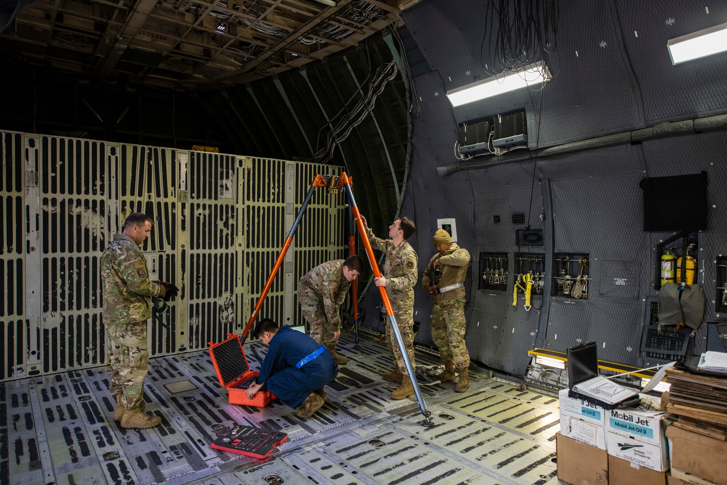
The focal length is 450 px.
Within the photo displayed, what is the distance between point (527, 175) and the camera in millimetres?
5547

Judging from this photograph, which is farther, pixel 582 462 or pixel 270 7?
pixel 270 7

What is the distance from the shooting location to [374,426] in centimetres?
428

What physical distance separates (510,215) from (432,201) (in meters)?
1.33

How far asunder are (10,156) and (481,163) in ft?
18.7

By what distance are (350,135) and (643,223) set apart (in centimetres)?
471

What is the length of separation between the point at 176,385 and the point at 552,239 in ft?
15.6

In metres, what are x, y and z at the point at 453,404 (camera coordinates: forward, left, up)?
(4.86, -0.97, -1.74)

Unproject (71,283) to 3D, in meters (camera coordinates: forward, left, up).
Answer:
(5.64, 3.66, -0.52)

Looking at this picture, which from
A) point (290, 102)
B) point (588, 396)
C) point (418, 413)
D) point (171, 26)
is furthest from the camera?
point (290, 102)

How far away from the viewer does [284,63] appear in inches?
301

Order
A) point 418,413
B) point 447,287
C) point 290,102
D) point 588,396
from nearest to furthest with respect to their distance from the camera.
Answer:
point 588,396 → point 418,413 → point 447,287 → point 290,102

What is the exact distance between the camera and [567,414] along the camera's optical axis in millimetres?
3363

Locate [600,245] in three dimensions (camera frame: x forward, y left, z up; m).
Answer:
(5.02, -2.64, -0.03)

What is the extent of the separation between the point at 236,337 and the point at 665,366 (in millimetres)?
4458

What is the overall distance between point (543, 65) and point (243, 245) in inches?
186

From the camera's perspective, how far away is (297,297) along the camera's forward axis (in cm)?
751

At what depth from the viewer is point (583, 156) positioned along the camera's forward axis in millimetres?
5000

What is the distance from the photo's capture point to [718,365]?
9.75 feet

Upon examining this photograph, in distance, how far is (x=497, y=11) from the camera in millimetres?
5043

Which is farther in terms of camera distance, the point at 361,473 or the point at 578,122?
the point at 578,122

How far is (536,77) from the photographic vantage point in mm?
4887

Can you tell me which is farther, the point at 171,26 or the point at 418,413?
the point at 171,26
